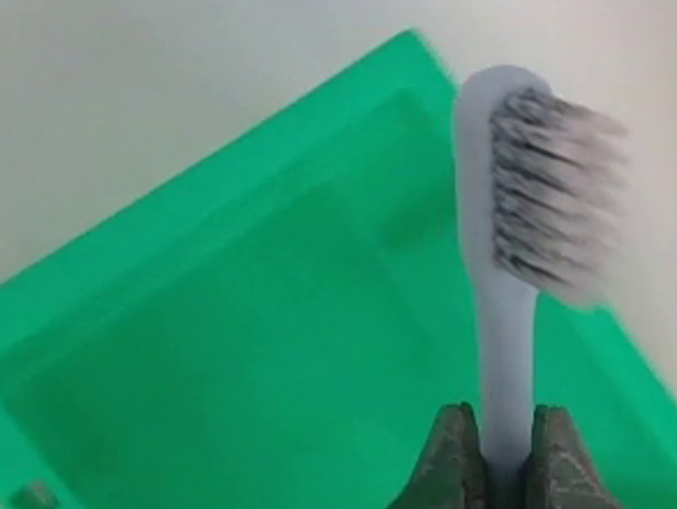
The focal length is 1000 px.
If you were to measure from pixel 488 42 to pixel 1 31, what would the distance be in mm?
134

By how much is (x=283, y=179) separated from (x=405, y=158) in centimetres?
4.1

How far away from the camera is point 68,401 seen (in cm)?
25.8

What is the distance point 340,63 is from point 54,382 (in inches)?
4.58

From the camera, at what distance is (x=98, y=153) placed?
27.4cm

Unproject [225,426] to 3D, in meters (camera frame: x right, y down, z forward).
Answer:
(-0.028, 0.045, 0.265)

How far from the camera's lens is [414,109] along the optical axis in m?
0.21

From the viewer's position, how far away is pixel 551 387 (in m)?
0.24

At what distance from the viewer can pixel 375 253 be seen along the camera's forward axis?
0.28 meters

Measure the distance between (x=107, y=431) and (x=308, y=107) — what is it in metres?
0.10

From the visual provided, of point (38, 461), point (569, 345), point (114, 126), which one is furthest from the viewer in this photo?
point (114, 126)

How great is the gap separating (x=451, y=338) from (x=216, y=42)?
104mm

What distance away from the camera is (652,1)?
320 millimetres

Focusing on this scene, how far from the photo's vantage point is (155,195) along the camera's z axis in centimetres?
19.5

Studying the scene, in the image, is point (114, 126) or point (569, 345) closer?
point (569, 345)

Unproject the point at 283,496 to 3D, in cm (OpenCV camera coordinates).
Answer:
(-1.4, 6.4, 26.6)

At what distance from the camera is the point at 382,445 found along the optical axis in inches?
10.82

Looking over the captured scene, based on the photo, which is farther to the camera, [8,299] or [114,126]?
[114,126]

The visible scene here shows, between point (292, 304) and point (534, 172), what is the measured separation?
0.18 m

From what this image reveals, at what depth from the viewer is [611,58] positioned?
313 mm

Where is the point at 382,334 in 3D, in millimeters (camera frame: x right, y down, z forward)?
(13, 22, 279)

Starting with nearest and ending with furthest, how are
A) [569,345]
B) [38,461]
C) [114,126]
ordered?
1. [38,461]
2. [569,345]
3. [114,126]
